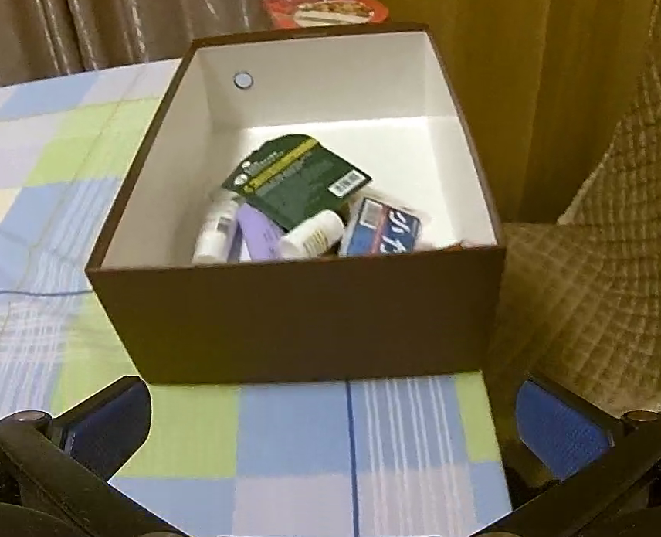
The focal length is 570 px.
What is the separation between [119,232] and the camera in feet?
1.16

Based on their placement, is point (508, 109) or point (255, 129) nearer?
point (255, 129)

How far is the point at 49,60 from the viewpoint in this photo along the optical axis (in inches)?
62.04

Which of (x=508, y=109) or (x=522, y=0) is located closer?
(x=522, y=0)

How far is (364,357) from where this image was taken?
36.4cm

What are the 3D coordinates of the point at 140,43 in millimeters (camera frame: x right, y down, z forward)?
(-578, -676, 1589)

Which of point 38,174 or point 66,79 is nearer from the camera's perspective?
point 38,174

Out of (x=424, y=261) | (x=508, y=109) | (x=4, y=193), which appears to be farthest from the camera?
(x=508, y=109)

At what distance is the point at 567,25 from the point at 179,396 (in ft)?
2.54

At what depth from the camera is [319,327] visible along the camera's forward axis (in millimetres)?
341

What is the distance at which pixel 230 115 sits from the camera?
60.5cm

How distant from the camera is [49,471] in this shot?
0.228ft

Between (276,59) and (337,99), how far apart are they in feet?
0.25

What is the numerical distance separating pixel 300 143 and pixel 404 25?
16.7 centimetres

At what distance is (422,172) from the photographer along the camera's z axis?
1.778 feet

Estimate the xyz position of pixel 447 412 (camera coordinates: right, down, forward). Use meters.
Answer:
(0.075, 0.093, 0.360)

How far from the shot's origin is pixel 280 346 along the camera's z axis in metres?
0.35

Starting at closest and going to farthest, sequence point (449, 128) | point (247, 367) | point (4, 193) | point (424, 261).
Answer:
point (424, 261)
point (247, 367)
point (449, 128)
point (4, 193)

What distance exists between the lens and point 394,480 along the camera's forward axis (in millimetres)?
330

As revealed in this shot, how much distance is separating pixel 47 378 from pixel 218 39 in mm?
364

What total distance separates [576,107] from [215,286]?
80.6 centimetres

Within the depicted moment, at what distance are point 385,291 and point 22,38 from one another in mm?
1715

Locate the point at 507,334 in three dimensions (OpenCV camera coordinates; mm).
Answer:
(251, 96, 792)
